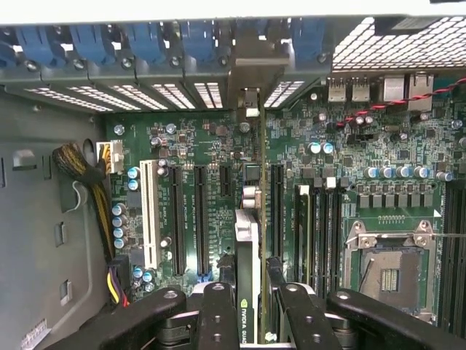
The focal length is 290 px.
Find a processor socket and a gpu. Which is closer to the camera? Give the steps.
Processor socket: pixel (389, 273), depth ~ 24.1 cm
Gpu: pixel (247, 291), depth ~ 13.5 cm
Depths: 13.5 < 24.1
Answer: gpu
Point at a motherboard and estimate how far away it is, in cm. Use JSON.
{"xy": [196, 146], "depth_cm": 23.3}
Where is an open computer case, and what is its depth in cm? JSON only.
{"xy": [44, 240], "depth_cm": 16.5}
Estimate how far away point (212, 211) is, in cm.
23.7
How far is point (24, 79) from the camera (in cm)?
12.2
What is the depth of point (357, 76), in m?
0.202
